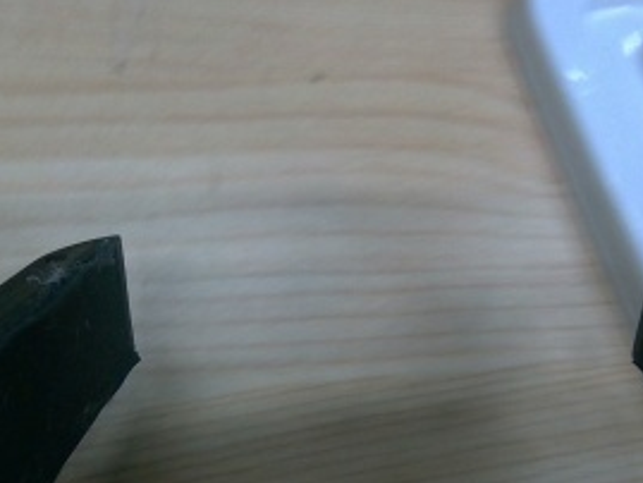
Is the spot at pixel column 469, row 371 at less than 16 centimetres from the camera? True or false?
True
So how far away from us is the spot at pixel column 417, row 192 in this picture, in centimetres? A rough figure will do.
13
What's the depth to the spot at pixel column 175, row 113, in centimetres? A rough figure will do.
14
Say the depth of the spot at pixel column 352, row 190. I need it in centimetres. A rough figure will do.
13
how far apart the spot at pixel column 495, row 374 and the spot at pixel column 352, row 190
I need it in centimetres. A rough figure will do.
6
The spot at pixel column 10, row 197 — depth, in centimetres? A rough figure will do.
12
